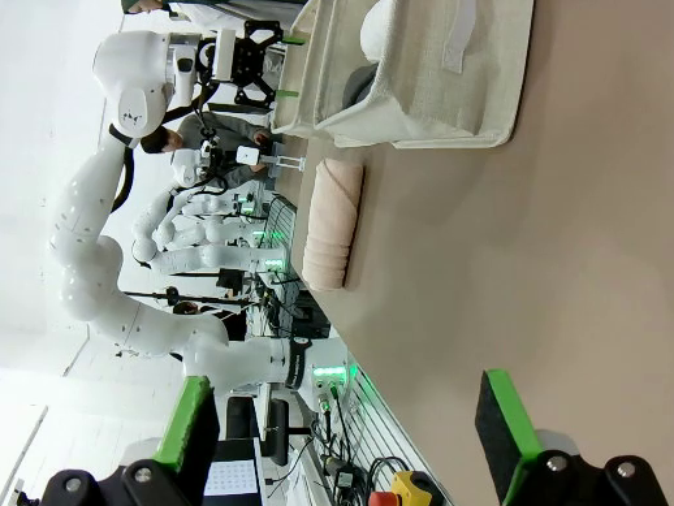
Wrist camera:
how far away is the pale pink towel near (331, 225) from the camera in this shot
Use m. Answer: I'd estimate 0.741m.
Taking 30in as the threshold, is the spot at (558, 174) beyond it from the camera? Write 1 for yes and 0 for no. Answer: 0
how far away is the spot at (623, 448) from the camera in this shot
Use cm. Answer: Approximately 22.7cm.
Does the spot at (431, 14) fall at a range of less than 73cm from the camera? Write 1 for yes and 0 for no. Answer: 1
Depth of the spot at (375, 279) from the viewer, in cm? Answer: Approximately 65.0cm.
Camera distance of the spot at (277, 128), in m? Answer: The depth is 0.894m.
